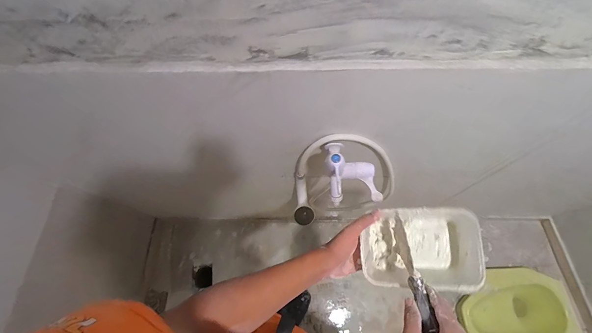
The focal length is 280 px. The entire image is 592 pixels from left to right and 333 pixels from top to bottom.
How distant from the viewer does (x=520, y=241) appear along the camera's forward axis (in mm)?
1277

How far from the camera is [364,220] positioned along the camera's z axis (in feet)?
1.501

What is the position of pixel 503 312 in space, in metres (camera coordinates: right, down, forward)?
(0.916, 0.645, 1.227)

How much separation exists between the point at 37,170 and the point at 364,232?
953 millimetres

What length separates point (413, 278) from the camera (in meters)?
0.400

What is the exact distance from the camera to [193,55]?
416 mm

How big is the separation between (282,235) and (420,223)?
982 millimetres

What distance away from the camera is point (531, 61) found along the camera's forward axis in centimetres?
41.2

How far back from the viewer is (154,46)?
1.320ft

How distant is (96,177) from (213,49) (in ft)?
2.740

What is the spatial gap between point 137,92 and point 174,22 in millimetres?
302

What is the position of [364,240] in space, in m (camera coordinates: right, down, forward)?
(0.119, 0.129, 0.480)

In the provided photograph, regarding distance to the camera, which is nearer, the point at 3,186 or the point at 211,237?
the point at 3,186

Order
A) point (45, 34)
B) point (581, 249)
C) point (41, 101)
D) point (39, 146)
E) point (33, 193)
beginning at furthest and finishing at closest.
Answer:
1. point (581, 249)
2. point (33, 193)
3. point (39, 146)
4. point (41, 101)
5. point (45, 34)

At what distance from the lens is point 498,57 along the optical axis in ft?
1.344

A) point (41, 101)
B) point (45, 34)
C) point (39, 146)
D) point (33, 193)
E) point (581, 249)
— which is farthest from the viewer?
point (581, 249)

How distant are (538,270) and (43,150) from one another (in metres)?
1.855

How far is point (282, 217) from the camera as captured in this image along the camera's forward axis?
1386 mm

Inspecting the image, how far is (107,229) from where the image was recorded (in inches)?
46.02

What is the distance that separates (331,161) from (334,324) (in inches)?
40.05

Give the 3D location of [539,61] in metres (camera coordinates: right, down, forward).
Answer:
(0.358, -0.154, 0.409)

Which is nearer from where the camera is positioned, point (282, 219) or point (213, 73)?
point (213, 73)

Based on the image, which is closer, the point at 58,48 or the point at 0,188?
the point at 58,48
